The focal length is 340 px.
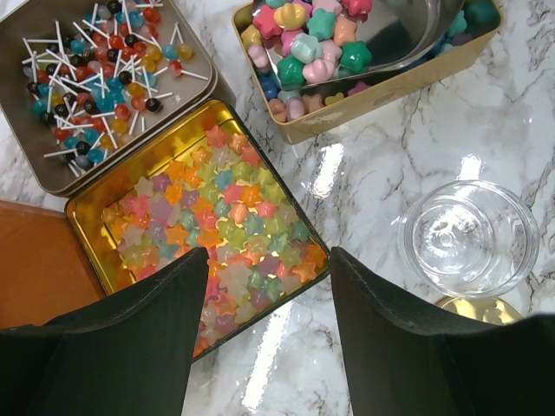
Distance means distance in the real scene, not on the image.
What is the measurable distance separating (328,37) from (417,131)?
0.113 metres

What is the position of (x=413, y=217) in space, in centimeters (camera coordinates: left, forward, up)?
(-11.6, 29.4, -0.5)

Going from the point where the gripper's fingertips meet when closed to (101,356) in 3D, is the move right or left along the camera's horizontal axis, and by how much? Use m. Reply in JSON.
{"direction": "left", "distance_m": 0.027}

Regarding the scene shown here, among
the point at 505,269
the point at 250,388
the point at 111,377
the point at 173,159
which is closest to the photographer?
the point at 111,377

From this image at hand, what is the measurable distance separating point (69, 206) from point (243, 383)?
21.6 cm

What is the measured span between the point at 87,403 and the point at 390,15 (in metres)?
0.317

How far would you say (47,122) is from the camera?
1.151ft

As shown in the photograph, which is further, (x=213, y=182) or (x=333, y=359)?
(x=213, y=182)

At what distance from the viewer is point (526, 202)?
281 millimetres

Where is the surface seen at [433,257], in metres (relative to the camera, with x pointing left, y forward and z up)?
(-0.131, 0.288, -0.039)

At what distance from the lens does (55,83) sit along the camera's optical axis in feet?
1.160

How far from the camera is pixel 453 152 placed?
294mm

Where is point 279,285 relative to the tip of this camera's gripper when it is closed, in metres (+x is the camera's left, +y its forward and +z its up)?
(-0.006, 0.144, -0.045)

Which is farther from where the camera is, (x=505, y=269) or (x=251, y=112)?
(x=251, y=112)

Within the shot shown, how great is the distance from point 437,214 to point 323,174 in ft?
0.341

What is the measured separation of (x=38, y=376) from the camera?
0.052 m

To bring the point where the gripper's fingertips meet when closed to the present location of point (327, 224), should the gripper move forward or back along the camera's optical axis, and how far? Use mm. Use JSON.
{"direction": "forward", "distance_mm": 156}

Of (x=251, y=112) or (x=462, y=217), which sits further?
(x=251, y=112)

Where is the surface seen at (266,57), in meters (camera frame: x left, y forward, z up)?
(0.011, 0.280, 0.128)

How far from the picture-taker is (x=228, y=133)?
32.0 centimetres

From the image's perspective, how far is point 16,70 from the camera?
0.346 metres

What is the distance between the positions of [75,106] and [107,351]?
359 mm

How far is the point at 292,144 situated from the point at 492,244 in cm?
19.1

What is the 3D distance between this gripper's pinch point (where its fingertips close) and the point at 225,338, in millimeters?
136

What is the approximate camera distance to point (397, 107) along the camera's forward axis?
306 millimetres

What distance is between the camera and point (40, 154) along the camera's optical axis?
0.314 m

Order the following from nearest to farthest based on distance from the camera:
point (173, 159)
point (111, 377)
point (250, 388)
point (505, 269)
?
point (111, 377) → point (505, 269) → point (250, 388) → point (173, 159)
